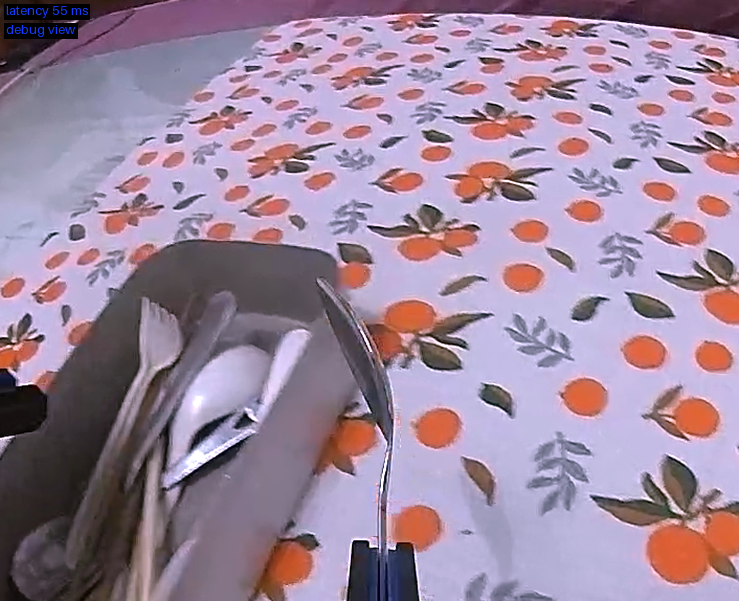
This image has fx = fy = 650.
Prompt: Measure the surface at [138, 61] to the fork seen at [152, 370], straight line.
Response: 0.640 m

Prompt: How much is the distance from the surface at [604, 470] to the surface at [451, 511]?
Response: 0.066 m

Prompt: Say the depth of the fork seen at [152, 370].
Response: 0.308 m

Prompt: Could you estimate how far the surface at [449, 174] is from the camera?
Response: 0.420 m

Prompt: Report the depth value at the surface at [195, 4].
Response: 1.377 m

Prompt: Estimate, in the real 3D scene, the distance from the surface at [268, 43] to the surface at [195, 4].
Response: 0.849 m

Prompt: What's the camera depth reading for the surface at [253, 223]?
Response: 0.421 m

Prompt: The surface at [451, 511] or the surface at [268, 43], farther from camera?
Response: the surface at [268, 43]

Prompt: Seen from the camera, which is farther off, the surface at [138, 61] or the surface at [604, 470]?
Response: the surface at [138, 61]

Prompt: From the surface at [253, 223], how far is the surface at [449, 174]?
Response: 0.132 m

